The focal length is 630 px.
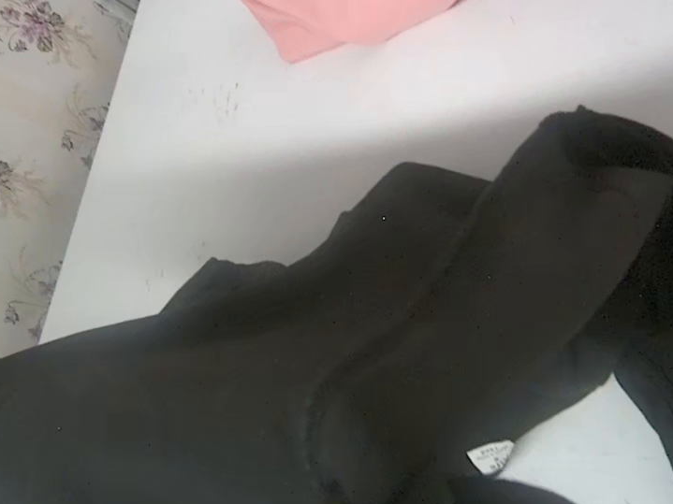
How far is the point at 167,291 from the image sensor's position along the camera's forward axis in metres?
0.66

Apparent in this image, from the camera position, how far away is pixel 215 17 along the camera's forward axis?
0.75m

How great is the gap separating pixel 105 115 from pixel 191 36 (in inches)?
9.43

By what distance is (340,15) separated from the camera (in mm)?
529

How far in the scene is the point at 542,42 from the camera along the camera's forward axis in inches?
16.92

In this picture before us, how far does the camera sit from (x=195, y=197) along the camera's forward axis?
669 mm

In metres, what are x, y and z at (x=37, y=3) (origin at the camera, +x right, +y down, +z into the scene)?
(-0.423, -0.334, 0.871)

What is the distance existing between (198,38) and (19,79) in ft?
0.91

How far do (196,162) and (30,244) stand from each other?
319 millimetres

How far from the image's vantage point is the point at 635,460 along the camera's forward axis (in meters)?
0.33

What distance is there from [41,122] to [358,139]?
1.829 ft

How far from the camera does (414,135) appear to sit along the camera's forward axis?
0.49 m

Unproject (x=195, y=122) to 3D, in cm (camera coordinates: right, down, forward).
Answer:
(-15.9, -14.1, 71.1)

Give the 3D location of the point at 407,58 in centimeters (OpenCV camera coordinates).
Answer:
(6.1, -15.5, 51.5)

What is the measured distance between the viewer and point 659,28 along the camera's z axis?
0.38 metres

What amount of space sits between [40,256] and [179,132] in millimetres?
292

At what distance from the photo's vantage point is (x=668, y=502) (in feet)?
1.05
